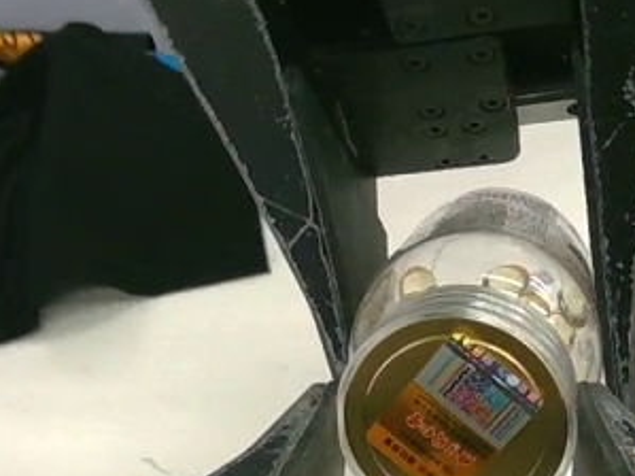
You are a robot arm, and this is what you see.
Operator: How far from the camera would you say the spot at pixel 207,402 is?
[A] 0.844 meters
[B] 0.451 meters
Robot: B
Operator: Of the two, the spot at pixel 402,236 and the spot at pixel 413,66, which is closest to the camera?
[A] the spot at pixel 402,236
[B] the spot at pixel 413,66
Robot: B
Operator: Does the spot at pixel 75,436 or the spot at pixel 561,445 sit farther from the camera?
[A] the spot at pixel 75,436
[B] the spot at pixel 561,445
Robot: A
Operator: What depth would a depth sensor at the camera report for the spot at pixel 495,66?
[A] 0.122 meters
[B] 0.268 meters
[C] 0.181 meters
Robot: C
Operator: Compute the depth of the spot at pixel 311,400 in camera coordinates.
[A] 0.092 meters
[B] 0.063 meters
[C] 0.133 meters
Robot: C
